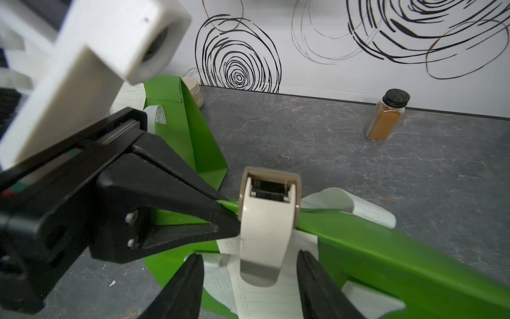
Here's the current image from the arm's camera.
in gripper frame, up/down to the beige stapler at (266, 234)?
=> I'd say 16 mm up.
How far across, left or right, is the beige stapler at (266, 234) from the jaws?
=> Close to 8 mm right.
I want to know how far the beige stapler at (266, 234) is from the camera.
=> That's 89 mm.
